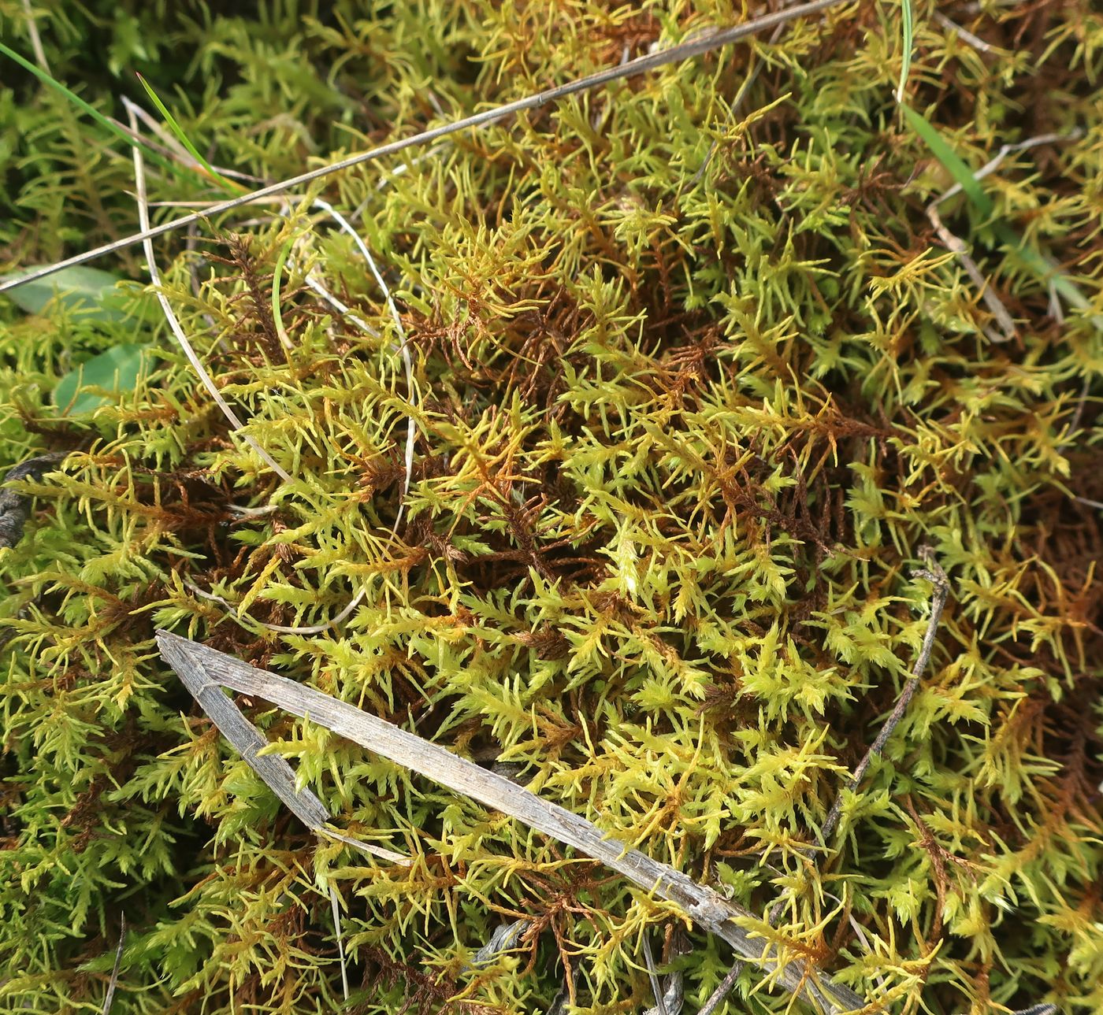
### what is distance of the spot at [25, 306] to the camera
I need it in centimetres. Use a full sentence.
From where the picture was taken, the spot at [25, 306] is about 10.8 centimetres away.

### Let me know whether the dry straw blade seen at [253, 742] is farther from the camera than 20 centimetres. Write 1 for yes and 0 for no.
0

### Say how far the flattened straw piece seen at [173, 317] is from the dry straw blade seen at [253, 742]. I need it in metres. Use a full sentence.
The direct distance between the flattened straw piece seen at [173, 317] and the dry straw blade seen at [253, 742] works out to 0.037 metres.

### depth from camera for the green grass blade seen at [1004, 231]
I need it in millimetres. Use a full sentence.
Looking through the camera, the green grass blade seen at [1004, 231] is about 104 millimetres away.

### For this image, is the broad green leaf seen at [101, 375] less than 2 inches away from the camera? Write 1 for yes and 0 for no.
0

